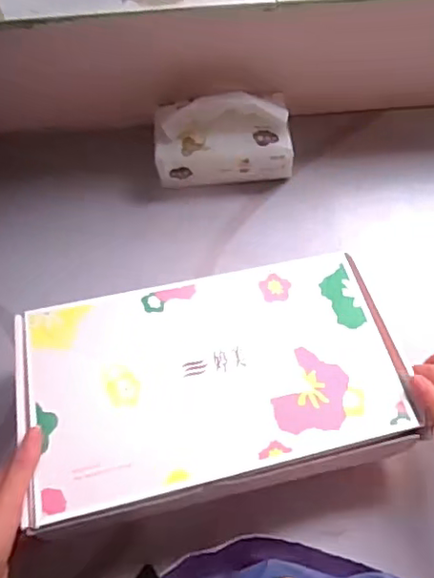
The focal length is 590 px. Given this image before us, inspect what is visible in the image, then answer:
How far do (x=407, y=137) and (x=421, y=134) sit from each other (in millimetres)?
18

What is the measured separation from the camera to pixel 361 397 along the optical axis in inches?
20.64

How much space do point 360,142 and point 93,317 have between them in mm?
390

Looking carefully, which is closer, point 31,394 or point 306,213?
point 31,394

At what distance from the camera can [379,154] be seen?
2.315 feet

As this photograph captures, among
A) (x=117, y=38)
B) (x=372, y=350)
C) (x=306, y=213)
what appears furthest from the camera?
(x=306, y=213)

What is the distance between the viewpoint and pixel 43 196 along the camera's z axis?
697 millimetres

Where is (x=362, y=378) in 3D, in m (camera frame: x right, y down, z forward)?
(0.131, 0.080, 0.534)

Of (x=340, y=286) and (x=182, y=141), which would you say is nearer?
(x=340, y=286)

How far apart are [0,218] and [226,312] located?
11.15 inches

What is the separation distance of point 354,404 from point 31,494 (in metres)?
0.271

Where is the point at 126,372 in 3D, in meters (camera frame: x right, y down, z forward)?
(-0.080, 0.073, 0.538)

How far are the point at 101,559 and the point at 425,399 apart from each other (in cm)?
33.0

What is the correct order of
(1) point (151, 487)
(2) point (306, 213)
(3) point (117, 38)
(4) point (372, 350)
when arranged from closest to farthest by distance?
(1) point (151, 487), (4) point (372, 350), (3) point (117, 38), (2) point (306, 213)

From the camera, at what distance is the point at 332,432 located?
19.94 inches

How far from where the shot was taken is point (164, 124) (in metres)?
0.658

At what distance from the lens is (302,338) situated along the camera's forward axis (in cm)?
55.7

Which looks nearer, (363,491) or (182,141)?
(363,491)

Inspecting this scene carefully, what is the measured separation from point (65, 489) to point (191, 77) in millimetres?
467

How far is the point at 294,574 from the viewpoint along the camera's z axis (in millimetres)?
400

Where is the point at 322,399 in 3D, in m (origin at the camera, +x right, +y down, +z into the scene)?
(0.093, 0.096, 0.524)

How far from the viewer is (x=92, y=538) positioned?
575 millimetres

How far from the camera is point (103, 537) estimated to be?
57.8 cm
